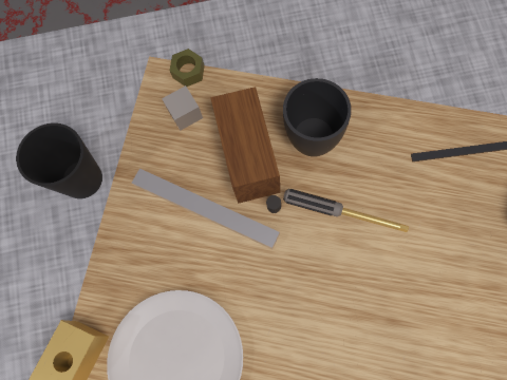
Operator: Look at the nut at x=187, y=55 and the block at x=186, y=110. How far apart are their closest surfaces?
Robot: 0.6 inches
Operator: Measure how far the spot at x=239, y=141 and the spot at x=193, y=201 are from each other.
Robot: 3.8 inches
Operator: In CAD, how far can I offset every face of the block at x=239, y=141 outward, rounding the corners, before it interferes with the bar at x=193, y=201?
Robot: 0.5 inches
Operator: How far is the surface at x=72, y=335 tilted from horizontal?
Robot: 0 degrees
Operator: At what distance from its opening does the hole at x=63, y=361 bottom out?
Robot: 1.5 inches
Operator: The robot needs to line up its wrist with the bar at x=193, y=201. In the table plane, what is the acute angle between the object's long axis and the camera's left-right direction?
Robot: 26 degrees
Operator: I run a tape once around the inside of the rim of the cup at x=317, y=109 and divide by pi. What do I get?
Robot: 2.7 inches
